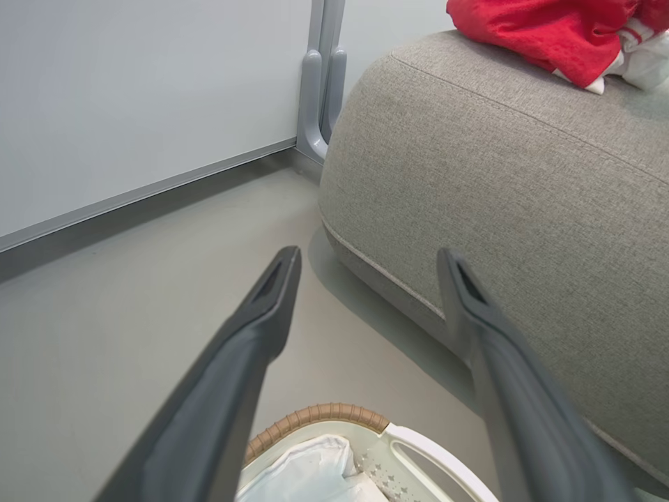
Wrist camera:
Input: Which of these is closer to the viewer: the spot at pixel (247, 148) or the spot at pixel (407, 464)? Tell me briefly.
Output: Should be the spot at pixel (407, 464).
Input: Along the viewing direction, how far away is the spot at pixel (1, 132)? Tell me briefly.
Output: Somewhere near 33.6 cm.
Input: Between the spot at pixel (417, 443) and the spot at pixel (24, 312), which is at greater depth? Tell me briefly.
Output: I think the spot at pixel (24, 312).
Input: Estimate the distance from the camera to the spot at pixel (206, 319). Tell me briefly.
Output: It's roughly 44.8 cm from the lens.
